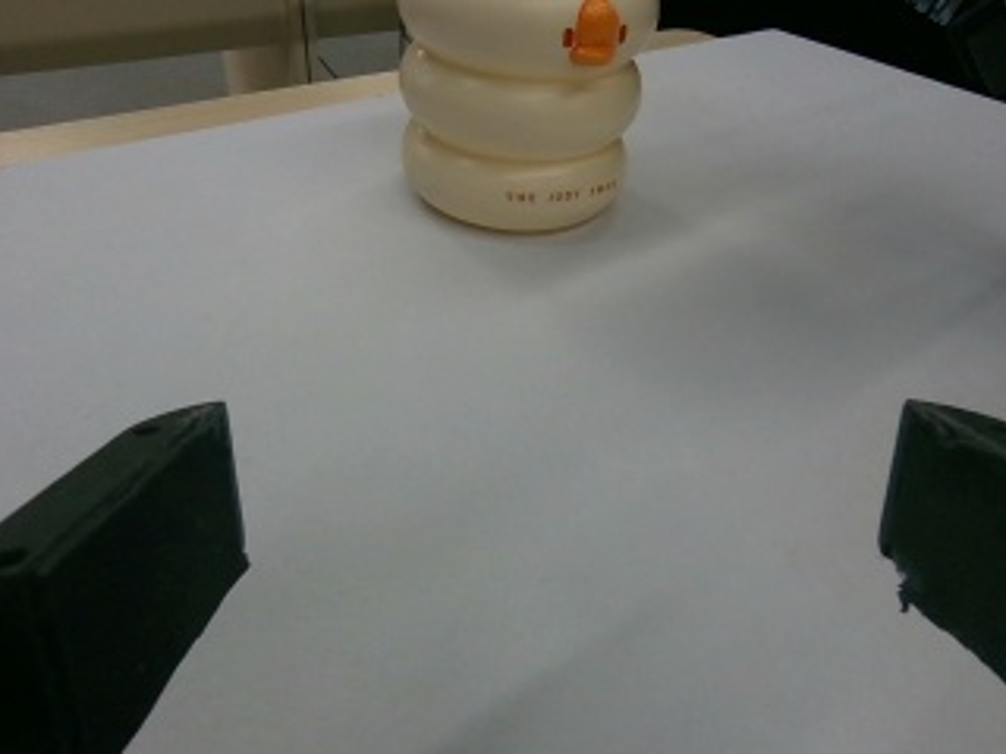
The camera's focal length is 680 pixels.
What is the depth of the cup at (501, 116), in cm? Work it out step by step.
Physical size ≈ 9.2 cm
Opposite edges: (410, 116), (633, 116)
Size in pixels = 633 − 410 = 223 px
Distance = focal length × physical size / size in pixels = 680 × 9.2 / 223 = 28.1 cm
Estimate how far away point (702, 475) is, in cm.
20.4
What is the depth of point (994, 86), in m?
0.235
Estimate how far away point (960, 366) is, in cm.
25.4
